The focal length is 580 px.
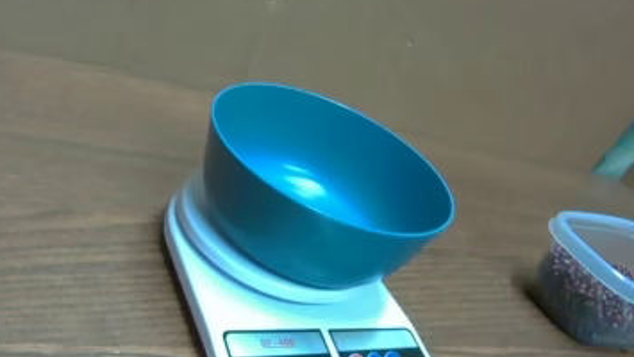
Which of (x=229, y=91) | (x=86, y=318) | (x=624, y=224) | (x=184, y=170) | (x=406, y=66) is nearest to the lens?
(x=86, y=318)

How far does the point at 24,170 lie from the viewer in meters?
0.389

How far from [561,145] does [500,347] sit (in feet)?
1.954

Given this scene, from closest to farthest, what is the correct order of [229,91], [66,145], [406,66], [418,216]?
[229,91] → [418,216] → [66,145] → [406,66]

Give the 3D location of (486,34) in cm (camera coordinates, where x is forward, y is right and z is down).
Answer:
(78.4, 21.1, -18.1)

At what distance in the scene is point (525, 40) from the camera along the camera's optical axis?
818 millimetres

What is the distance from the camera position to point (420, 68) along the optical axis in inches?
30.37

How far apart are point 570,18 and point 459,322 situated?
528 millimetres

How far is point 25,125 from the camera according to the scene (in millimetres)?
435

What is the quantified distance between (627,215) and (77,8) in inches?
32.29

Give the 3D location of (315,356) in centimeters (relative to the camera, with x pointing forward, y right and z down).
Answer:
(33.4, -0.2, 10.3)

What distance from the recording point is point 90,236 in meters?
0.363

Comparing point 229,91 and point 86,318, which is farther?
point 229,91

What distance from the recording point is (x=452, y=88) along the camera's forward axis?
0.816 m

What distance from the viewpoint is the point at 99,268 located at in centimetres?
34.1

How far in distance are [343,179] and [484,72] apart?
0.439 metres

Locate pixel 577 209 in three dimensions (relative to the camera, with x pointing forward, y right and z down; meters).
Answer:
(0.850, 0.354, 0.045)

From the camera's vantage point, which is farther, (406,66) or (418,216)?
(406,66)

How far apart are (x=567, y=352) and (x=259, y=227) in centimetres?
32.2

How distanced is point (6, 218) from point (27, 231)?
0.053 ft

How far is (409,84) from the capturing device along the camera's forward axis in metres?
0.780

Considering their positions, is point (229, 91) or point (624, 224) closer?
point (229, 91)

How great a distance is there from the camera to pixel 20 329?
28.0 cm
